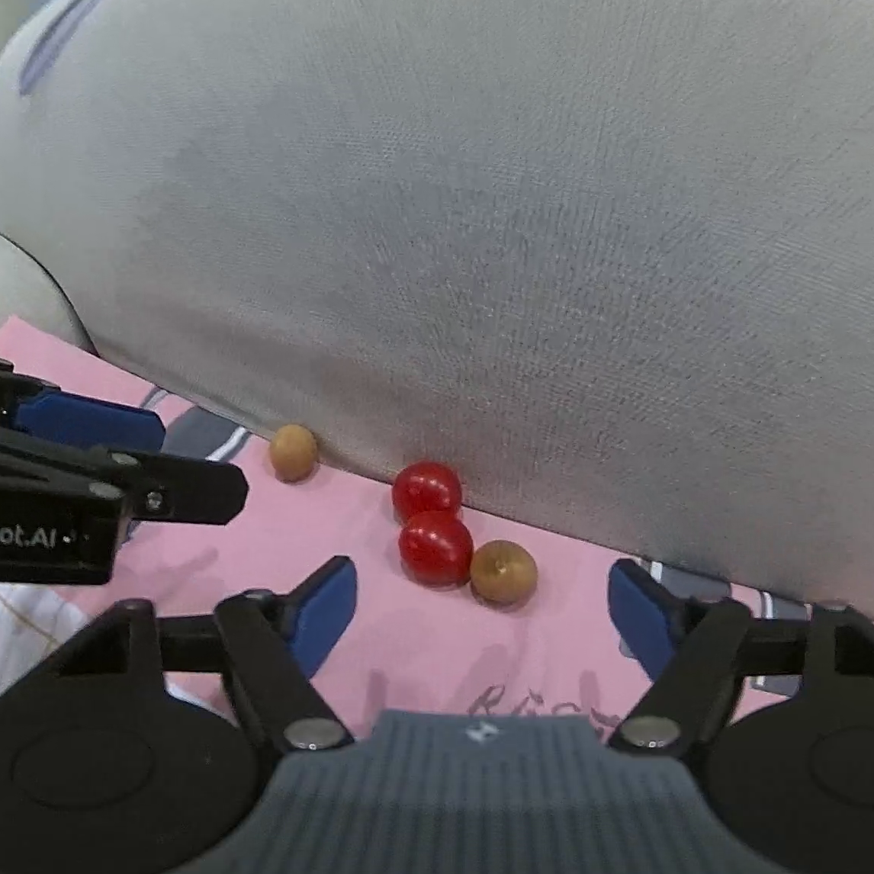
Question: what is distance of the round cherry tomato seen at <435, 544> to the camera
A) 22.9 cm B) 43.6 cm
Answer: A

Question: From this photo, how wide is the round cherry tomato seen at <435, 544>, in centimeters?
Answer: 3.0 cm

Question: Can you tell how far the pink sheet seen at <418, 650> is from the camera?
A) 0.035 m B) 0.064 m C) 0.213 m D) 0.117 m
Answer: C

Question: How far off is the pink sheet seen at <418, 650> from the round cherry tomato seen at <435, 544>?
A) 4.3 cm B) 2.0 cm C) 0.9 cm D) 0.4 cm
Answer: A

